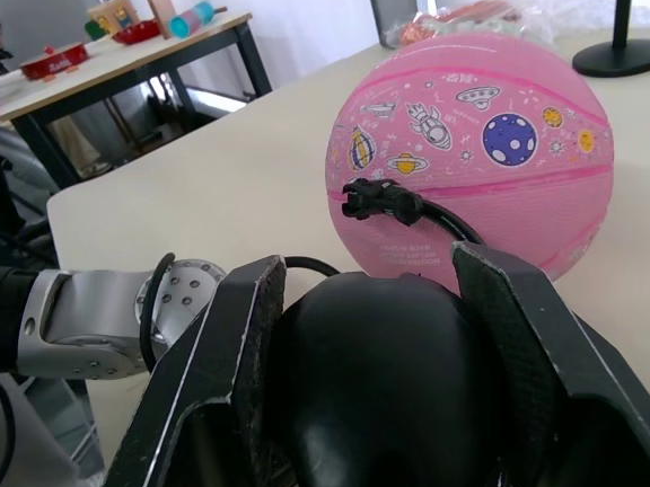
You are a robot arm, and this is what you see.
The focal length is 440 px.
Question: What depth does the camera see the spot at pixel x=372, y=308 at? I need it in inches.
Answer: 2.9in

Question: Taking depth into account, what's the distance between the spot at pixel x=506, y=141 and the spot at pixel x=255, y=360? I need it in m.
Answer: 0.184m

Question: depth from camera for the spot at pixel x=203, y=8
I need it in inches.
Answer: 61.3in

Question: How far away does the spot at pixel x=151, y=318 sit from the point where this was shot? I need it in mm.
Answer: 245mm

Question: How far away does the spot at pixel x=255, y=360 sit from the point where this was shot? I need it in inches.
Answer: 2.7in

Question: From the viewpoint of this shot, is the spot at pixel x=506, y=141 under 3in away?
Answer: no

